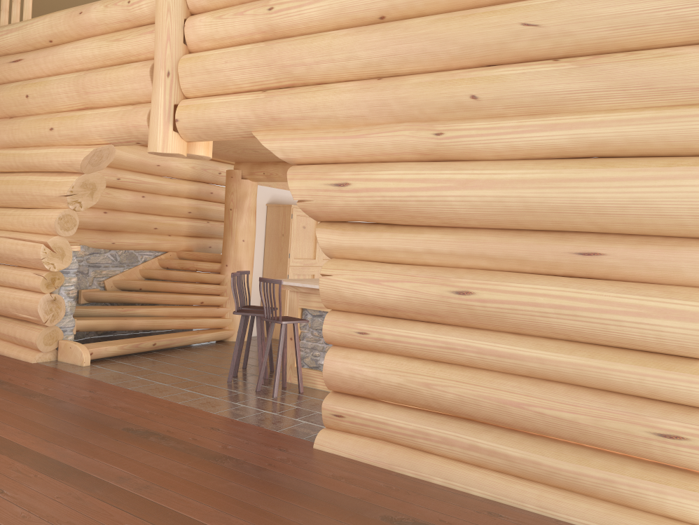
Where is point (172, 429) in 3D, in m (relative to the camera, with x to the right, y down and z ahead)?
(-1.59, 1.50, 5.57)

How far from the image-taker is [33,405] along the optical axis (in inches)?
237

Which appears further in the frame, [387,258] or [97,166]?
[97,166]

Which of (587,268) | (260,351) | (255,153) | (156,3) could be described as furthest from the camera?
(255,153)

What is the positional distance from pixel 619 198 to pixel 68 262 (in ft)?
22.2

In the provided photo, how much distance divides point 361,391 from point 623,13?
340 centimetres

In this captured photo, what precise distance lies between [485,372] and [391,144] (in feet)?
6.45

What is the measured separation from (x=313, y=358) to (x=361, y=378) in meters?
2.53

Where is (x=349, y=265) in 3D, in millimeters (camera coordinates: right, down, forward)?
(-3, 24, 5309)

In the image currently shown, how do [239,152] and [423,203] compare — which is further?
[239,152]

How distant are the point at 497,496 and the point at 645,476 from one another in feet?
3.26

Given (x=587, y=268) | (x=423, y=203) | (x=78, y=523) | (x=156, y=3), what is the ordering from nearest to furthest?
(x=78, y=523)
(x=587, y=268)
(x=423, y=203)
(x=156, y=3)

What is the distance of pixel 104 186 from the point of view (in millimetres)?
8031

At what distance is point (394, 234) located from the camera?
16.9 feet

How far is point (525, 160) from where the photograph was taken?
454 centimetres

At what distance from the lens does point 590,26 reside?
4.23 m

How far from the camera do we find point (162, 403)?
640 cm

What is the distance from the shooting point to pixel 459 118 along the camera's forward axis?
4.83m

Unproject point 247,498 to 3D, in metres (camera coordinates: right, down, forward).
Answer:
(-0.69, 1.59, 4.19)

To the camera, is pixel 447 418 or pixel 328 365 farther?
pixel 328 365

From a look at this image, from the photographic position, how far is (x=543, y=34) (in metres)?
4.41

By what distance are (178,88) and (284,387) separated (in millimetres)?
3591

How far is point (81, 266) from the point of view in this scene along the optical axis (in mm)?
9657
